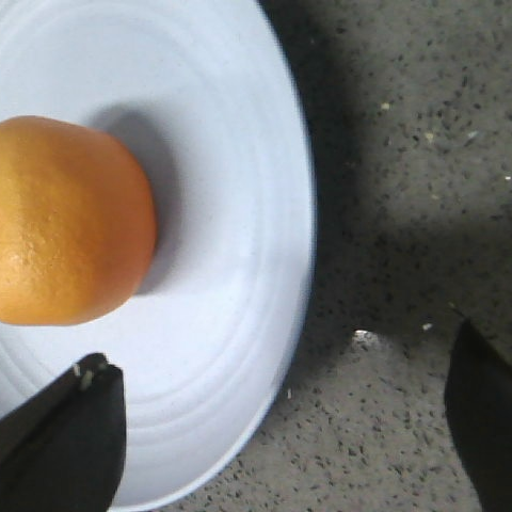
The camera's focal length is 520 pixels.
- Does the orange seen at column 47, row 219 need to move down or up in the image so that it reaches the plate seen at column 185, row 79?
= up
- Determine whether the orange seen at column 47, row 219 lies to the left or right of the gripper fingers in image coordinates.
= left
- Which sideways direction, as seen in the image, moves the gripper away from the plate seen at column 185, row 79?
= right
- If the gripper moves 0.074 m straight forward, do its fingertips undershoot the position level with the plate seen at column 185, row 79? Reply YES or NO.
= YES
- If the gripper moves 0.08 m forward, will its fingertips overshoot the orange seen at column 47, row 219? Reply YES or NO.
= YES
